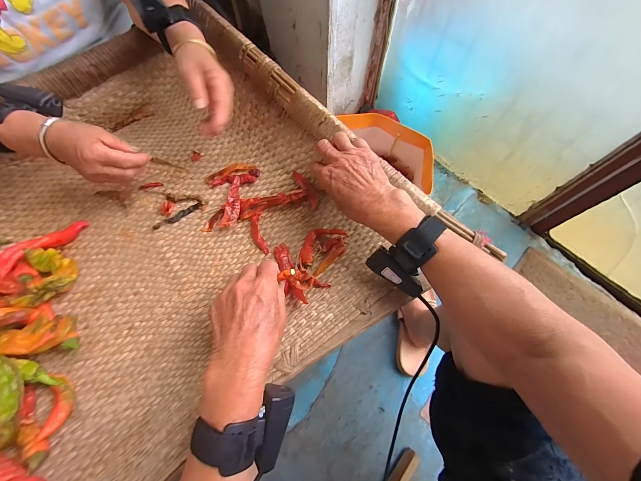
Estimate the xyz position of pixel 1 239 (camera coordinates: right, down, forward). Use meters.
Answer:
(-0.464, -0.002, 0.407)

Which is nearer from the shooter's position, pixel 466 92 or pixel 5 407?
pixel 5 407

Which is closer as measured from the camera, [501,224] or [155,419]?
[155,419]

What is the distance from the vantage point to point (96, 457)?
0.978ft

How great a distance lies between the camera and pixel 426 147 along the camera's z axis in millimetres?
607

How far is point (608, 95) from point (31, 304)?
102.9cm

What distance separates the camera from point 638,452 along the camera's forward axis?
156mm

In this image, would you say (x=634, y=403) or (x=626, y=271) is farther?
(x=626, y=271)

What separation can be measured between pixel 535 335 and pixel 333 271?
0.223 metres

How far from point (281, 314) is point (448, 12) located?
775 mm

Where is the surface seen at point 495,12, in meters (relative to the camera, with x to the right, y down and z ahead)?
(0.370, -0.484, 0.594)

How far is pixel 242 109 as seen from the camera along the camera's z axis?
493 mm

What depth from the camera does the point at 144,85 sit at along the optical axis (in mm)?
520

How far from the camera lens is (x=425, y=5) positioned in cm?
66.8

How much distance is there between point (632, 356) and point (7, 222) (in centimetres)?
132.7

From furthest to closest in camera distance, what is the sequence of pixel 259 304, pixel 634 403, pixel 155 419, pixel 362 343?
1. pixel 362 343
2. pixel 155 419
3. pixel 259 304
4. pixel 634 403

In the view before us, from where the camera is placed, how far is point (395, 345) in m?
0.728

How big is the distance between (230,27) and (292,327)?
1.585ft

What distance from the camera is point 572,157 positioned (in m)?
0.661

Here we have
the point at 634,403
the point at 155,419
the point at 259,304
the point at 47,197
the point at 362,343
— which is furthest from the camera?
the point at 362,343

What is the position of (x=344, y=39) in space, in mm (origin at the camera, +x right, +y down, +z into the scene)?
(61, -509, 707)

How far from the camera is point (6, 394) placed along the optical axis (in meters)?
0.284

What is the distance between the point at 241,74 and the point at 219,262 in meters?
0.319
